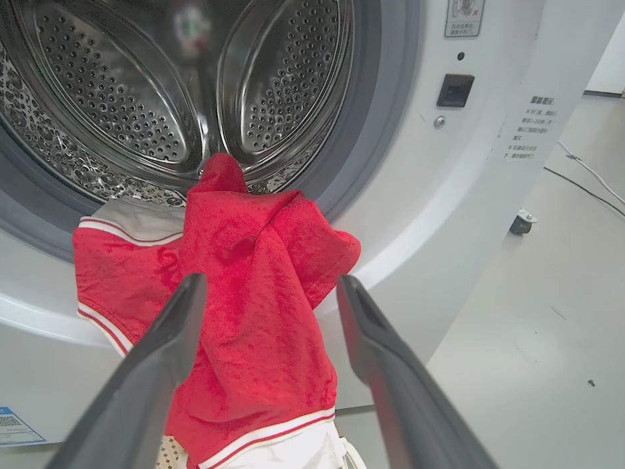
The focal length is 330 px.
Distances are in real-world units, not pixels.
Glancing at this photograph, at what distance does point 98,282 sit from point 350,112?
0.238m

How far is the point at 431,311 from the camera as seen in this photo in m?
0.363

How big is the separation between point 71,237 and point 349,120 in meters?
0.244

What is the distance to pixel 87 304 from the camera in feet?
0.816

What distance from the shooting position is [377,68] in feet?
0.753

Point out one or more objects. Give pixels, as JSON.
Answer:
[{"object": "hanging clothes", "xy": [251, 316]}, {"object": "cable", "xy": [623, 201]}]

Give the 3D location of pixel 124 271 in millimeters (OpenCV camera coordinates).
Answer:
(-148, 29, 243)

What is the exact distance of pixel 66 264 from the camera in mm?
259

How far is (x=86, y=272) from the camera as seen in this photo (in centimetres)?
24.3

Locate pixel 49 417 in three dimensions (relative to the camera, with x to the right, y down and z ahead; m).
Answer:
(-0.306, 0.213, 0.332)

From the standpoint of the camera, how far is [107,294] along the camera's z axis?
248 millimetres

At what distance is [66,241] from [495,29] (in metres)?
0.352

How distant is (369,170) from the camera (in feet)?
0.894

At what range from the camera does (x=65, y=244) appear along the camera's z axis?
0.822ft

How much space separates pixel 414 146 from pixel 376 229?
3.07 inches
